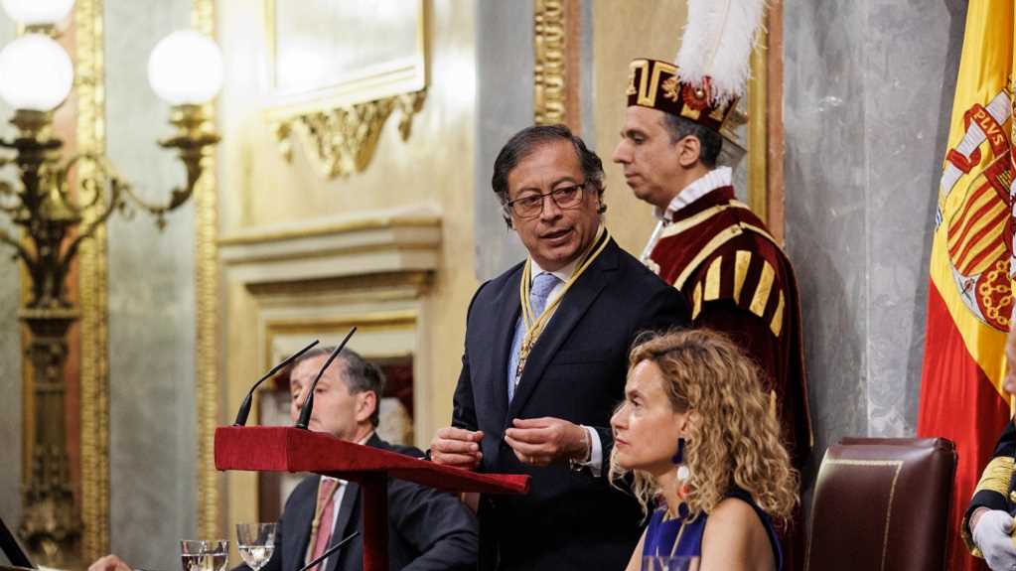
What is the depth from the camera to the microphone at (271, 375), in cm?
568.4
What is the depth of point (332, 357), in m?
5.70
